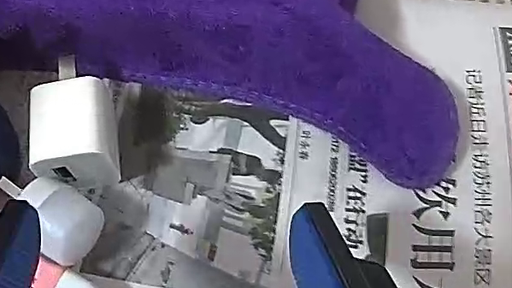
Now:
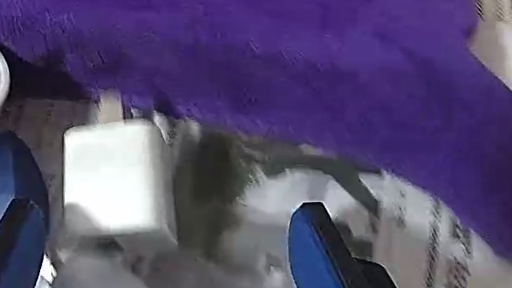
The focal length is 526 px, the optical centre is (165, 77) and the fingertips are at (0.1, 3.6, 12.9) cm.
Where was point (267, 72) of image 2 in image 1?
[194, 39]
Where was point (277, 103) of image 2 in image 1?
[202, 65]
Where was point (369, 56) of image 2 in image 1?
[278, 24]
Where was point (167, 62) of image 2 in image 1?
[113, 34]
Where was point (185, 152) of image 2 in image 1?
[128, 106]
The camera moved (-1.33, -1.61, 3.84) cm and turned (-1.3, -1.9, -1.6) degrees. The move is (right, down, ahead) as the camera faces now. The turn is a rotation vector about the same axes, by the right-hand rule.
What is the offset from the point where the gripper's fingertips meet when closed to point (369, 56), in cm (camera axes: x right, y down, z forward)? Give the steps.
Match in image 1: (278, 24)
Lens distortion: too large to triangulate
Depth ≈ 11.7 cm
Right of the camera ≈ 4.8 cm
Down from the camera ≈ -0.5 cm
From the fingertips = (right, down, depth) - fingertips = (4.8, -0.5, 11.7) - (0.1, 3.6, 12.9) = (4.7, -4.1, -1.2) cm
If I closed now, would that point be between the fingertips? no
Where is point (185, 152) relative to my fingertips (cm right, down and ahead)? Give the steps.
Match in image 1: (128, 106)
Lens distortion: small
Without the rotation = (128, 106) rotated by (1.3, 1.9, 1.6) degrees = (145, 93)
Disparity in y = 93 - 152 = -59 px
Pixels from centre = 93 - 77 = 16 px
Depth = (focal length * move down - pixels from centre * move ahead) / disparity = (526 * (-1.61) - 16 * 3.84) / (-59) = (-846.86 - 61.44) / (-59) = -908.3 / (-59) = 15.4 cm
Right of the camera = (x - centre x) * depth / focal length = (185 - 165) * 15.4 / 526 = 0.6 cm
Down from the camera = (y - centre y) * depth / focal length = (152 - 77) * 15.4 / 526 = 2.2 cm
From the fingertips = (right, down, depth) - fingertips = (0.6, 2.2, 15.4) - (0.1, 3.6, 12.9) = (0.5, -1.4, 2.5) cm
If I closed now, would that point be between the fingertips? no
